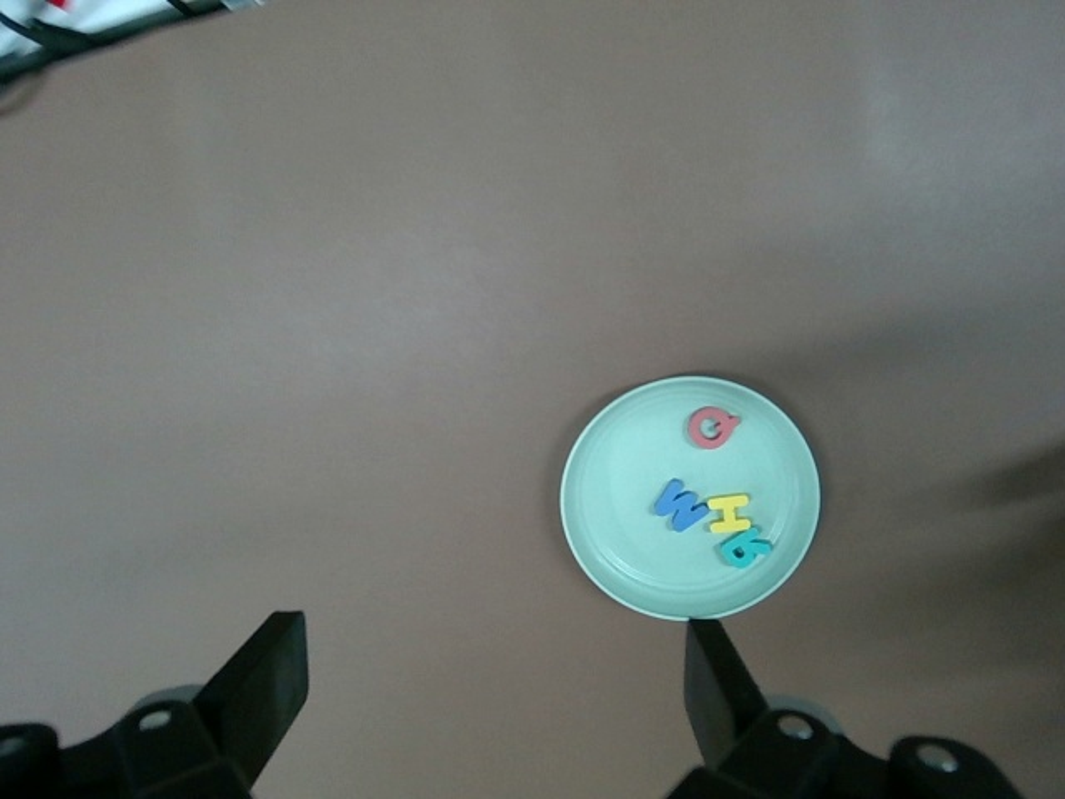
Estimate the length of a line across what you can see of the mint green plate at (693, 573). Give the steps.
Physical size ≈ 19.8 cm
Edges: (561, 498), (819, 498)
Size in pixels = 819 − 561 = 258 px
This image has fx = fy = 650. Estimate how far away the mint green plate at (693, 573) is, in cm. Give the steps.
Depth = focal length × physical size ÷ size in pixels = 650 × 19.8 ÷ 258 = 49.9 cm
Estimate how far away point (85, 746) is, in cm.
10.6
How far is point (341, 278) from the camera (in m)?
0.523
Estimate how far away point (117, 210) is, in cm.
53.1
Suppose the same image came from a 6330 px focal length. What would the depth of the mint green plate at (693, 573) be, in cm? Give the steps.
Depth = focal length × physical size ÷ size in pixels = 6330 × 19.8 ÷ 258 = 485.8 cm
